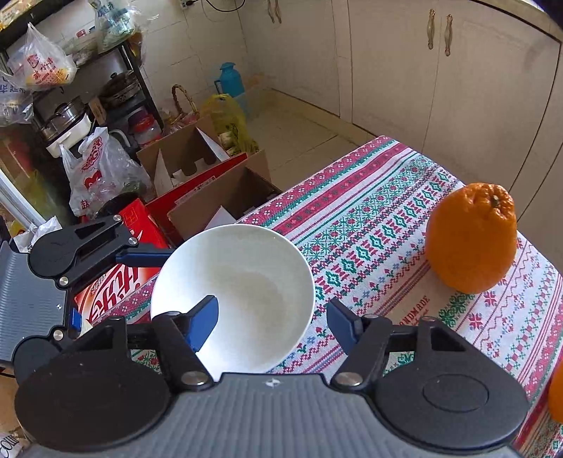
Given 3.5 centimeters, is the surface at (191, 360) nearer the camera than that? (yes/no) no
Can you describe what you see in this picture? My black gripper is around a plain white cylinder on a colorful patterned cloth, with orange round objects to the right, and cardboard boxes, a shelf of kitchenware and pale cabinets in the background.
In the actual world, the blue flask located at (231, 79) is how far from the surface at (110, 267) in cm? Just the number. 141.7
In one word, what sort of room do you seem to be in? Kitchen
From this vantage point, how far off is the surface at (381, 365) in cm? Just the number. 6.3
For this image, is the camera closer to the blue flask located at (231, 79) or not, when compared with the surface at (50, 200)? (yes/no) no
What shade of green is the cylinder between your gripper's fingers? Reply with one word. White
